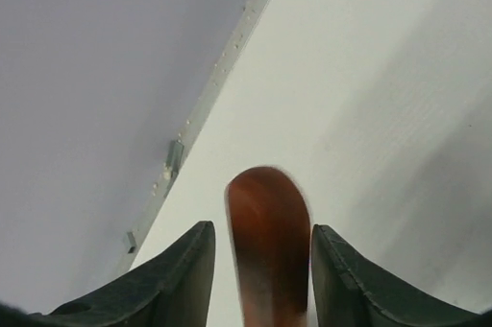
Measured sideways from the fingers, the position of the wooden handle at <268, 278> is 0.2 centimeters to the right.
